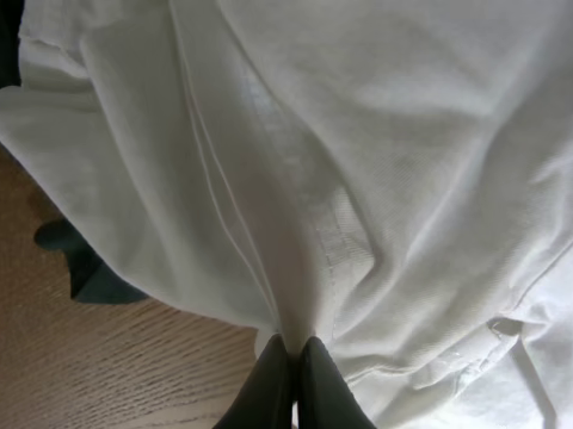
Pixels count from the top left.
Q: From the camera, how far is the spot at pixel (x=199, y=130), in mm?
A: 122 millimeters
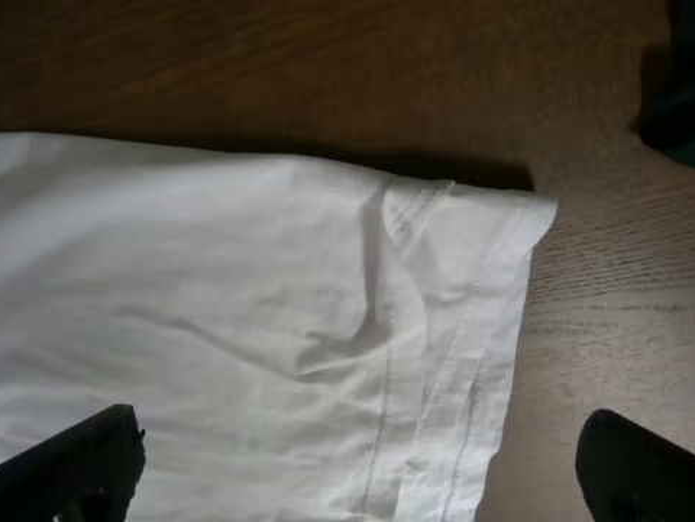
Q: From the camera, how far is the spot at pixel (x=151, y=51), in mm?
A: 202 millimeters
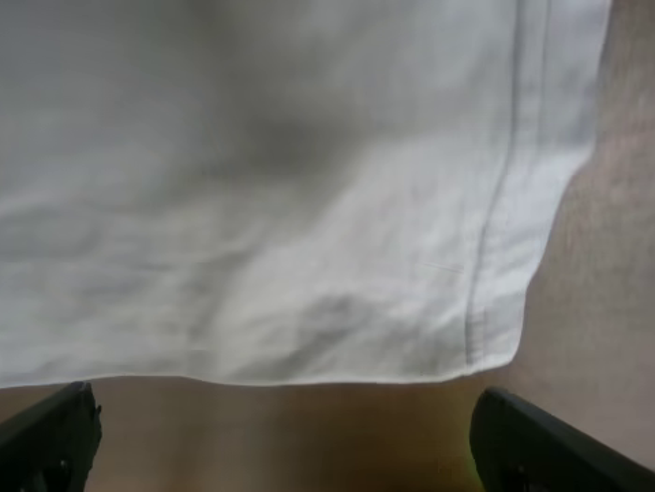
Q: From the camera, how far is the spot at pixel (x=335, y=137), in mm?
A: 114 millimeters
